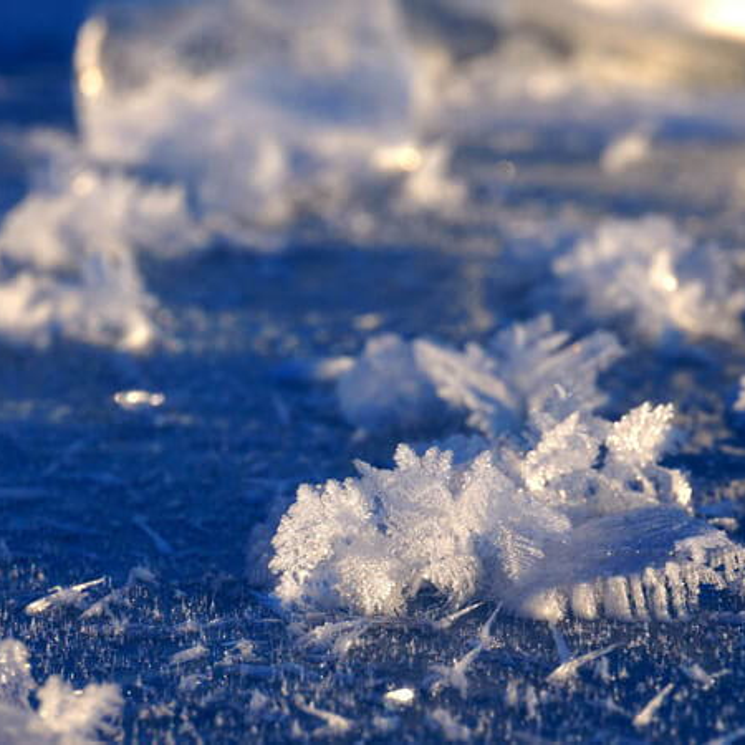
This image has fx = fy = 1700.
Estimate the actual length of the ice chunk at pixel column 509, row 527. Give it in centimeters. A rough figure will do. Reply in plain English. 6 centimetres, roughly.
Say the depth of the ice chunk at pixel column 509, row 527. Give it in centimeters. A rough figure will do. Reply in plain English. Around 22 centimetres.
